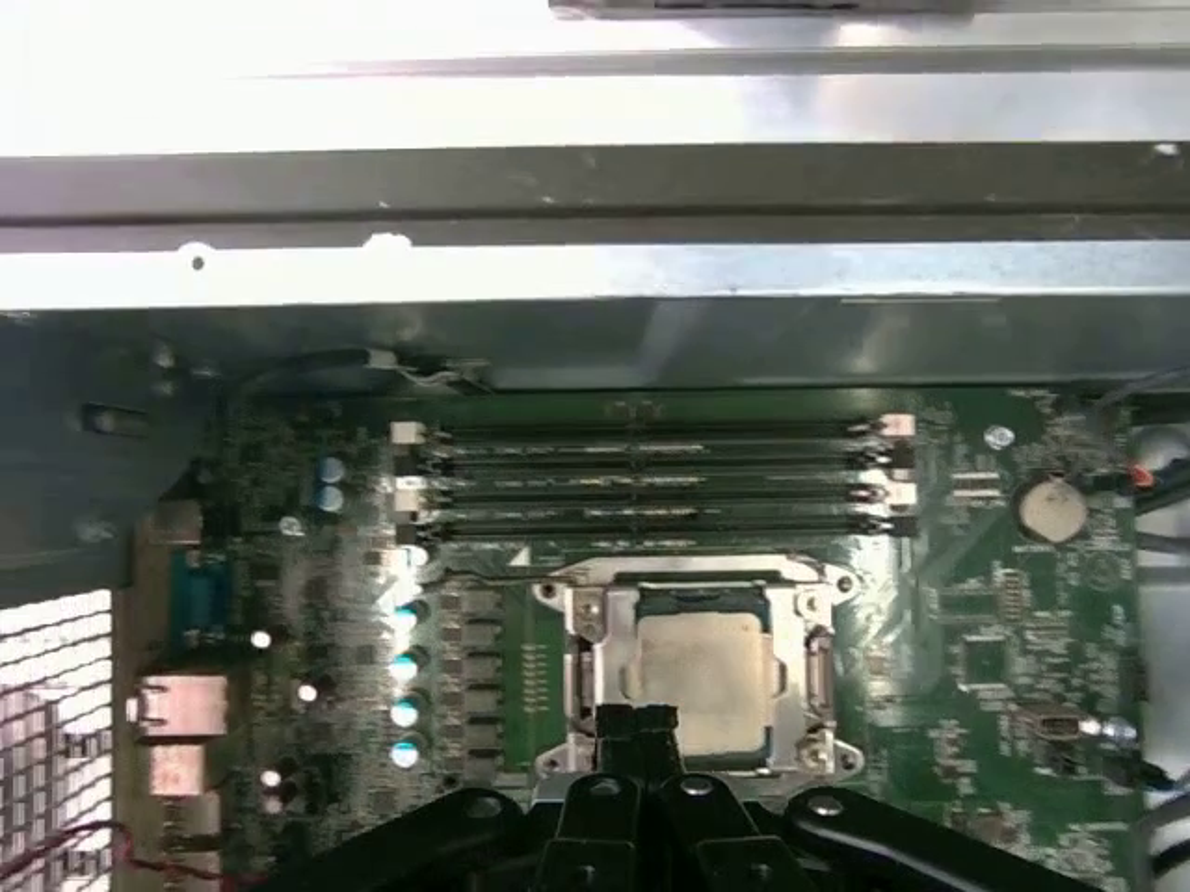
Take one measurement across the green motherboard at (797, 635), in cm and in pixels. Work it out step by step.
Physical span ~ 30.2 cm
Edges: (175, 625), (1136, 641)
Span in pixels = sqrt((1136 - 175)**2 + (641 - 625)**2) = 961 px
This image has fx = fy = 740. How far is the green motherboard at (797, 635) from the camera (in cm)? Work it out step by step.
Depth = focal length * physical span / span in pixels = 740 * 30.2 / 961 = 23.3 cm
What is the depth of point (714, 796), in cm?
11.3
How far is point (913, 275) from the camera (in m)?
0.089
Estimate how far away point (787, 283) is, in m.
0.089
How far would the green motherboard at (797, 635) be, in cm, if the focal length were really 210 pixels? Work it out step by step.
Depth = focal length * physical span / span in pixels = 210 * 30.2 / 961 = 6.6 cm
